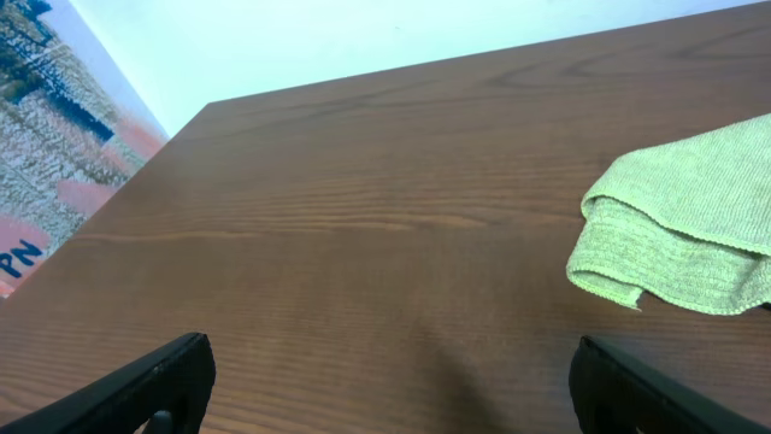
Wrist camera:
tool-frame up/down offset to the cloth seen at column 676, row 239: down 5 cm
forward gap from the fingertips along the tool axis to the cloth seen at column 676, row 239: 15 cm
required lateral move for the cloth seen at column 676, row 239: right
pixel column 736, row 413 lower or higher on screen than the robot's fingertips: lower
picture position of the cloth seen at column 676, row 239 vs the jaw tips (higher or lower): higher
